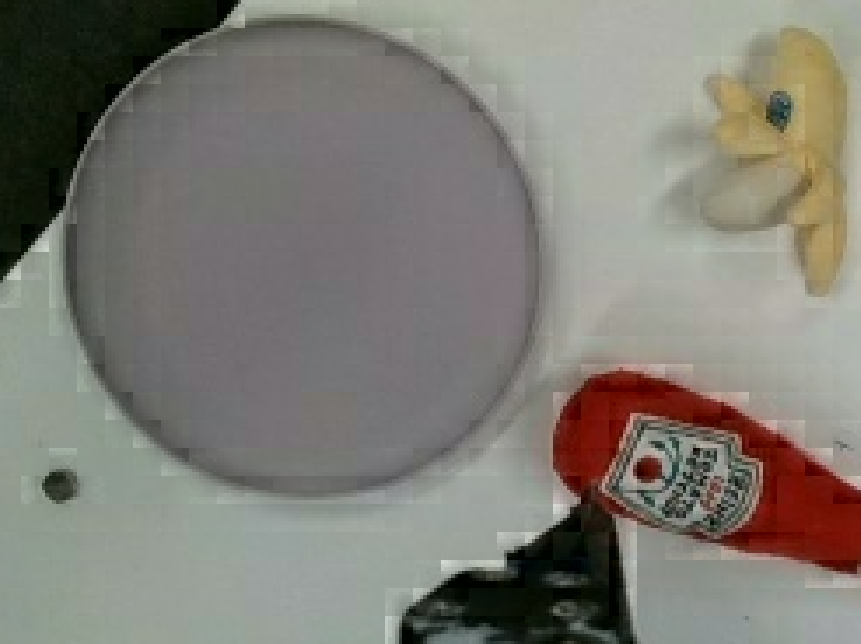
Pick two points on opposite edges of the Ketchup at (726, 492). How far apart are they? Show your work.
True size: about 6.3 cm
Edges: (711, 540), (752, 417)
Size in the image = sqrt((752 - 711)^2 + (540 - 417)^2) = 130 px
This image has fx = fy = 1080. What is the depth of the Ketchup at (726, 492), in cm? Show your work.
Depth = focal length * true size / size in the image = 1080 * 6.3 / 130 = 52.3 cm
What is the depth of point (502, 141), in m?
0.55
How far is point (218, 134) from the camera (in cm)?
52.8
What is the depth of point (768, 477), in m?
0.53
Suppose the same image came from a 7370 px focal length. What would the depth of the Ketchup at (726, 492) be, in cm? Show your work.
Depth = focal length * true size / size in the image = 7370 * 6.3 / 130 = 357.2 cm
